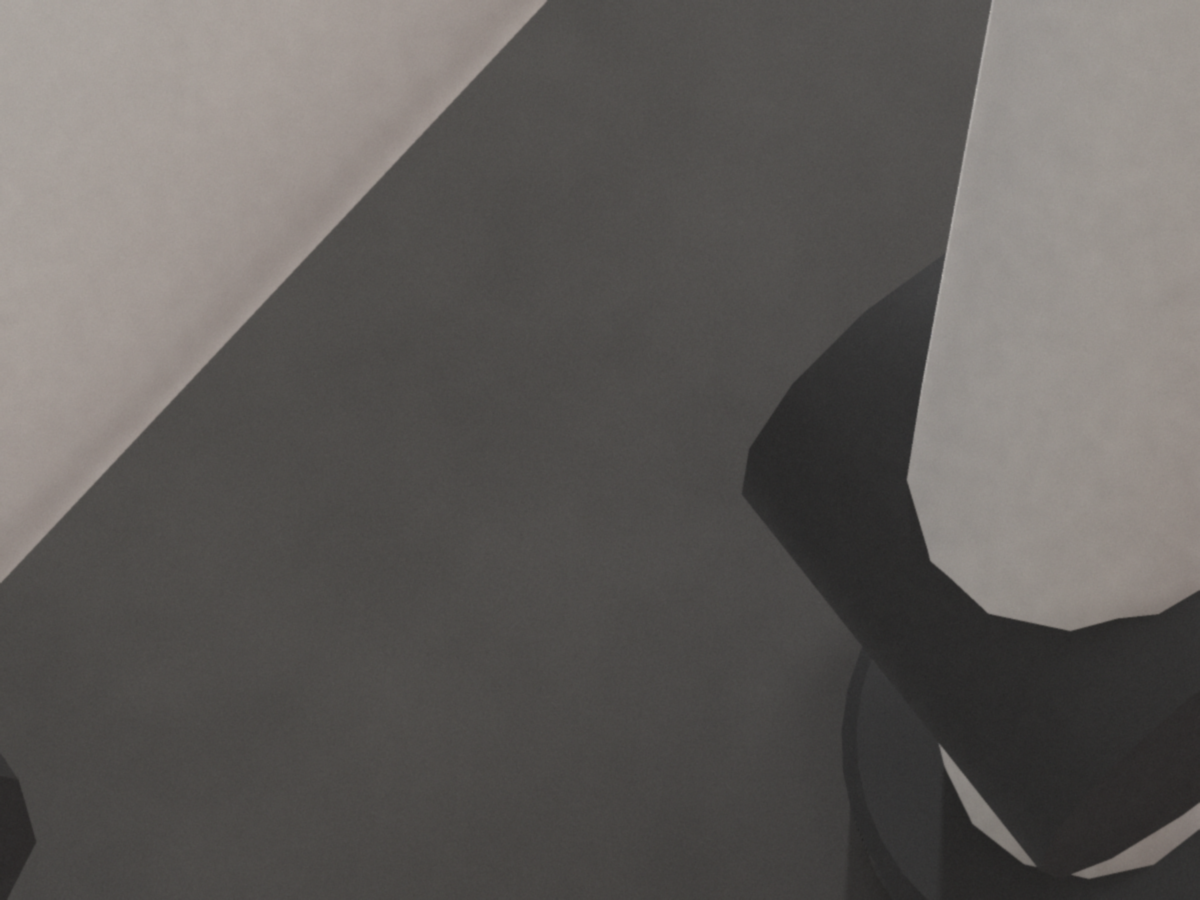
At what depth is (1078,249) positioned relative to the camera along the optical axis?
541mm

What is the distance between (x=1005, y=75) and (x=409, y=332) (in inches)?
17.04

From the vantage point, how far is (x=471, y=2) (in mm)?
345

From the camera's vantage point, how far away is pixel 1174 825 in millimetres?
816

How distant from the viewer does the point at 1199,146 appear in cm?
50.3

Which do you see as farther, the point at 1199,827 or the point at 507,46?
the point at 507,46

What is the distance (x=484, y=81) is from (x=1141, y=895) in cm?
29.3

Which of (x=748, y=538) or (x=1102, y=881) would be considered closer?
(x=1102, y=881)

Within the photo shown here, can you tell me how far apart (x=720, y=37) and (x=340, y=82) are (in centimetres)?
62.4

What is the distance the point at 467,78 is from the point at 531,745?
554mm

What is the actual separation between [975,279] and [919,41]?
0.381 metres

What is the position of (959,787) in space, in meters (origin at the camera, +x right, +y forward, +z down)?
(0.084, 0.831, 0.079)

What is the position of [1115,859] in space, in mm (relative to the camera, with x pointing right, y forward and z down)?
(119, 825, 95)

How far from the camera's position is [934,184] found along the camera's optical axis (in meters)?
0.940

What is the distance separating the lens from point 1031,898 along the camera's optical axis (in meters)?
0.839

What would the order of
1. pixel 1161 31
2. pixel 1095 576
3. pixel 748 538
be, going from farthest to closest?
1. pixel 748 538
2. pixel 1095 576
3. pixel 1161 31

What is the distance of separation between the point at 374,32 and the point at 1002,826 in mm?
506

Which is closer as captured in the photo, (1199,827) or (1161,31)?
(1161,31)

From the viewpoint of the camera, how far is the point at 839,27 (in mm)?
960

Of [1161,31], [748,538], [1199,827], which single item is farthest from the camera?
[748,538]

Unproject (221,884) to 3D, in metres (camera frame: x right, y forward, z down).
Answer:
(-0.097, 0.907, 0.111)

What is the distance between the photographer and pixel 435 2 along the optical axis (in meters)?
0.343

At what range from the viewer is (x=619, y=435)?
3.053ft
